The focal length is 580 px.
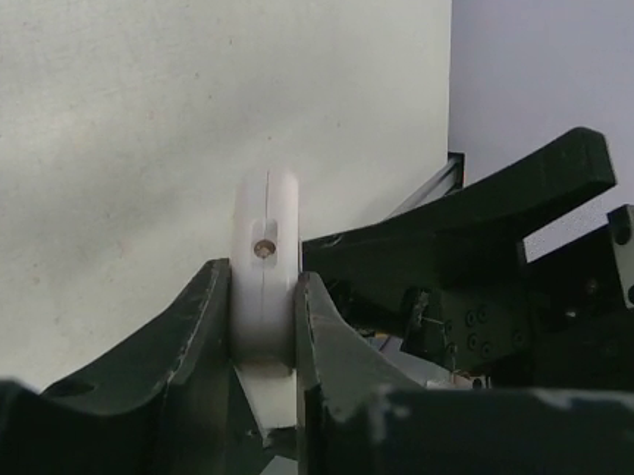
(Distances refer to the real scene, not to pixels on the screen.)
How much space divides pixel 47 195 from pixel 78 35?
0.259 ft

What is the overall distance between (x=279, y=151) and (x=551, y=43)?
40.9cm

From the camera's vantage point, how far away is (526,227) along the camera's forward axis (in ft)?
0.68

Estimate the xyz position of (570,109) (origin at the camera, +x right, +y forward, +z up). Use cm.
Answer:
(29.8, 68.9, 15.2)

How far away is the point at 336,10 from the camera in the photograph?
0.46m

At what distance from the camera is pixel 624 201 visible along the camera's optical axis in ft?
2.31

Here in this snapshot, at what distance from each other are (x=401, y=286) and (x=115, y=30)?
0.631 ft

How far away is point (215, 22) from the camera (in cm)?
34.7

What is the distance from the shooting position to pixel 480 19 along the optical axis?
0.69 m

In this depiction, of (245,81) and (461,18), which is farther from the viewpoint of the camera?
(461,18)

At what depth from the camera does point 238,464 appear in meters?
0.47

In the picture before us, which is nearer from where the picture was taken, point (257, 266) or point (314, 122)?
point (257, 266)

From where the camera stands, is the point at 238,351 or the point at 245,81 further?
the point at 245,81

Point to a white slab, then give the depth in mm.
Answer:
(266, 214), 140 mm

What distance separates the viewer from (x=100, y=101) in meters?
0.29

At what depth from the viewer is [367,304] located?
0.855 feet

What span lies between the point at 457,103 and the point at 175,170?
1.665 feet

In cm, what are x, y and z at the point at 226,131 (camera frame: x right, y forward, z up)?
(-6.0, 37.7, 7.0)
